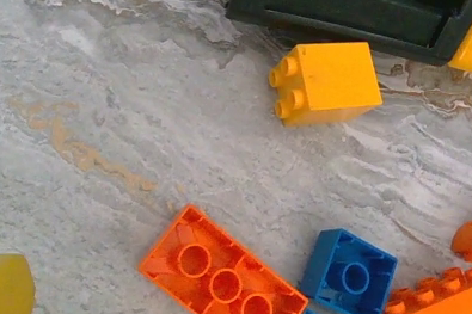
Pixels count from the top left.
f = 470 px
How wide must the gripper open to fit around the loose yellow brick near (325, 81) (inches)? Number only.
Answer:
2.0
